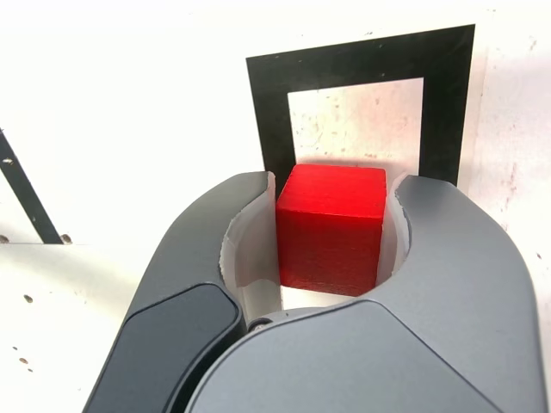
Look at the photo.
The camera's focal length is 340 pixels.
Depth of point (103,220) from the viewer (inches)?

9 in

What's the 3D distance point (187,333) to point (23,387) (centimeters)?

48 cm

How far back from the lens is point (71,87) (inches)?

7 in

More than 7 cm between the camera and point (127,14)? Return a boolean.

true

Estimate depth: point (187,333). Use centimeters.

7 cm

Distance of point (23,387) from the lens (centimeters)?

40 cm

